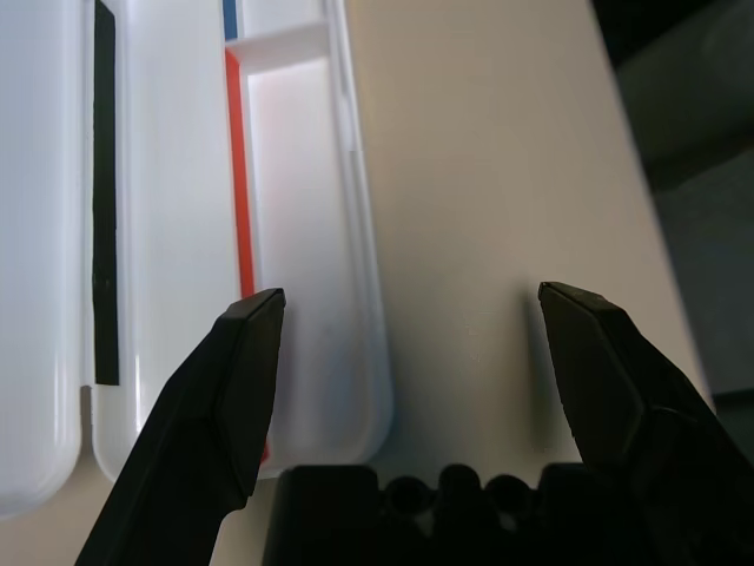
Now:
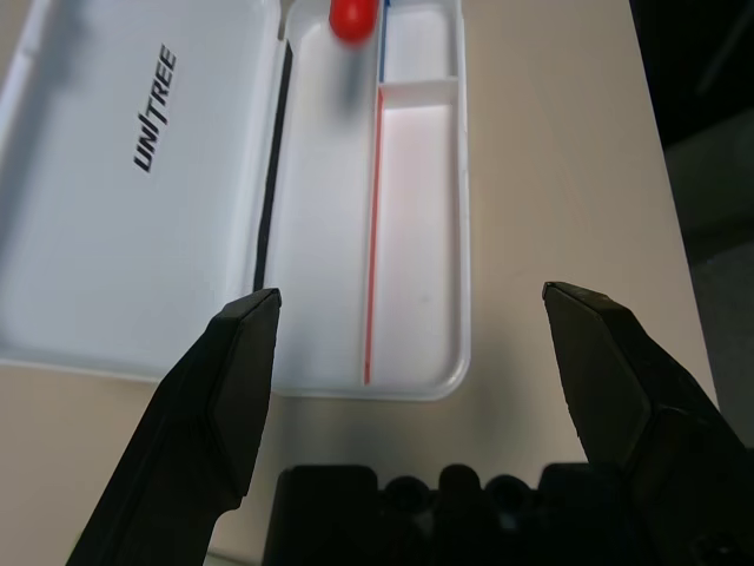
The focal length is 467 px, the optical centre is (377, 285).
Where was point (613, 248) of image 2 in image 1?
[561, 224]
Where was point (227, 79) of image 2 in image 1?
[7, 66]
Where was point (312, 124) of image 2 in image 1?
[151, 111]
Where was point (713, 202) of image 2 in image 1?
[677, 119]
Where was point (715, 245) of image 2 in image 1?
[684, 169]
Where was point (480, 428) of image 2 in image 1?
hidden
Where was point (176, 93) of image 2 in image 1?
out of view
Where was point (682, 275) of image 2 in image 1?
[653, 249]
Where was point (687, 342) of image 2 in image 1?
[668, 340]
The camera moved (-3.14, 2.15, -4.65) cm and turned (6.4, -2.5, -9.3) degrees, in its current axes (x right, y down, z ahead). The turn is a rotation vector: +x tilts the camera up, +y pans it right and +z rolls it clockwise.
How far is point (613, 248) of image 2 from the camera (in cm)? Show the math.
In image 1: (561, 224)
Lens distortion: small
Without the rotation = (561, 224) rotated by (-6.4, 2.5, 9.3) degrees = (587, 308)
Shift in y = 308 - 248 = 60 px
Pixels from centre = 308 - 285 = 23 px
Depth = (focal length * move down - pixels from centre * move ahead) / shift = (467 * 2.15 - 23 * (-4.65)) / 60 = (1004.05 - (-106.95)) / 60 = 1111 / 60 = 18.5 cm
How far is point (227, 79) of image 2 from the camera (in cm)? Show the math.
In image 1: (7, 66)
Lens distortion: small
Without the rotation = (7, 66) rotated by (-6.4, 2.5, 9.3) degrees = (89, 82)
Shift in x = 89 - 227 = -138 px
Pixels from centre = 89 - 377 = -288 px
Depth = (focal length * move right - pixels from centre * move ahead) / shift = (467 * (-3.14) - (-288) * (-4.65)) / (-138) = (-1466.38 - 1339.2) / (-138) = -2805.58 / (-138) = 20.3 cm
